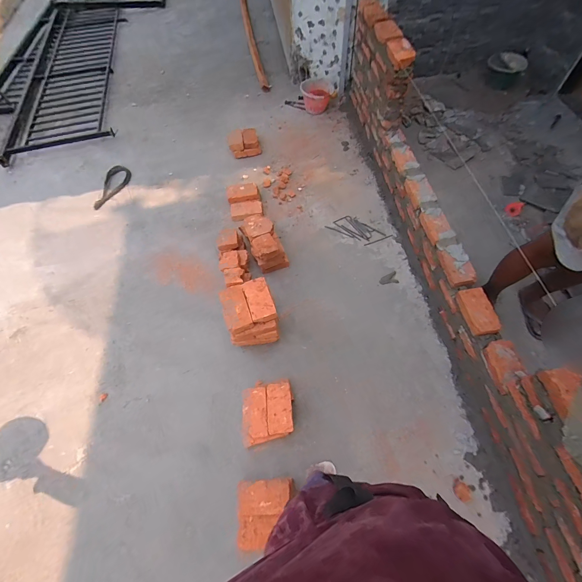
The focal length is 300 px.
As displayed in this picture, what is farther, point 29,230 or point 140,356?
point 29,230

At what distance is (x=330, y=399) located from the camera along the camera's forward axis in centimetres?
132.8

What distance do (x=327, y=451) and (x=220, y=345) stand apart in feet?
2.245

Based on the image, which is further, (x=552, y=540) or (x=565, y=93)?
(x=565, y=93)

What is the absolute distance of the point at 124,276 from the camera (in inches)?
68.29

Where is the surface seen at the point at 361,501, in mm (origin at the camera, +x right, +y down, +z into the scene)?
(82, 247, 350)

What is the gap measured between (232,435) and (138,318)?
79.6 cm

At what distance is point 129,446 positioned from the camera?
1282 millimetres

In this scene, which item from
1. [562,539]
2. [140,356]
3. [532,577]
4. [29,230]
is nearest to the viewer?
[562,539]

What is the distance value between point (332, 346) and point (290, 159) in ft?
4.632

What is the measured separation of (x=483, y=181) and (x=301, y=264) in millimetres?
1277

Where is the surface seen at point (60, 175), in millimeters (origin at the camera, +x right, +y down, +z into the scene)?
(-1665, -832, 2158)

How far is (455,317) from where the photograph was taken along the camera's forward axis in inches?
50.78

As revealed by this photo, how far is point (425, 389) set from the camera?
1293 millimetres

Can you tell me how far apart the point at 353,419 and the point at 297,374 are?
1.007ft

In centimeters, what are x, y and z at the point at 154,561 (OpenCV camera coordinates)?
(-48.5, 96.1, 105.9)

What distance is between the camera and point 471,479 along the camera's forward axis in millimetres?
1145

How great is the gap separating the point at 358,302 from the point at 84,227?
5.911 ft

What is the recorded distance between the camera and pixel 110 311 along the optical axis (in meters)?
1.616

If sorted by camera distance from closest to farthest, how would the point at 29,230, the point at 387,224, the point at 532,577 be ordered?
the point at 532,577 < the point at 387,224 < the point at 29,230

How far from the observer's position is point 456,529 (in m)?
0.291

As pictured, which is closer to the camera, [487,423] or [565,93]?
[487,423]

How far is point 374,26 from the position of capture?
158.5 cm
